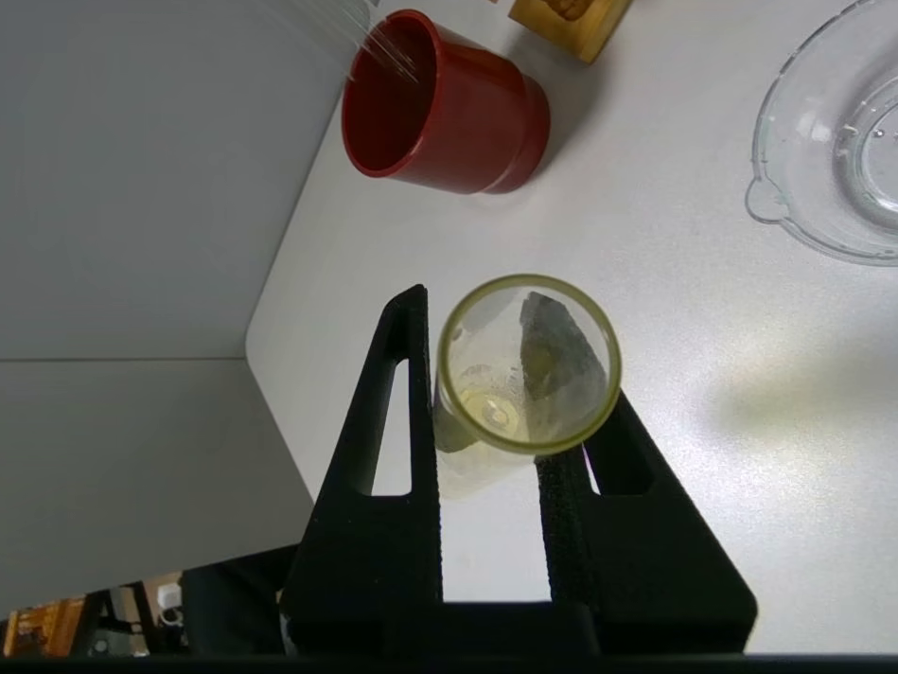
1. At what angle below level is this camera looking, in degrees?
42°
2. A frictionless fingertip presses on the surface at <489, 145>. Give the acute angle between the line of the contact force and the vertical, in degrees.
85°
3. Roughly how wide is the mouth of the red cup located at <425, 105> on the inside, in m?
0.08 m
